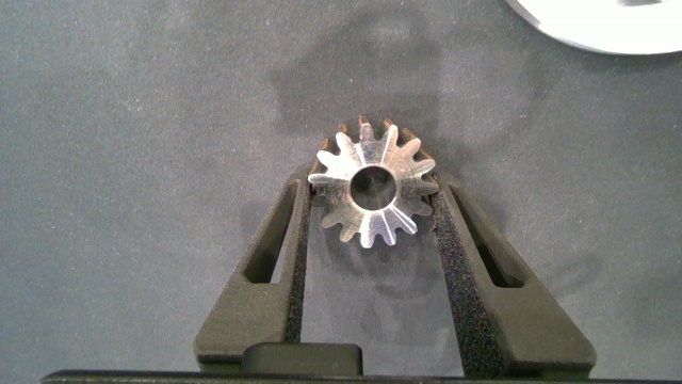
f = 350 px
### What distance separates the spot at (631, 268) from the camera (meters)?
about 0.150 meters

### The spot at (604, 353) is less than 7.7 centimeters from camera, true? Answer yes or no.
no

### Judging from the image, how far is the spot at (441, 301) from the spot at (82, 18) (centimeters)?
about 17.9 centimeters

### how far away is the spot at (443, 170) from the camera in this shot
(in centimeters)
about 13.6 centimeters

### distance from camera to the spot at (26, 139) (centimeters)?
about 13.3 centimeters

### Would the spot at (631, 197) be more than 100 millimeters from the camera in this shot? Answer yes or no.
yes

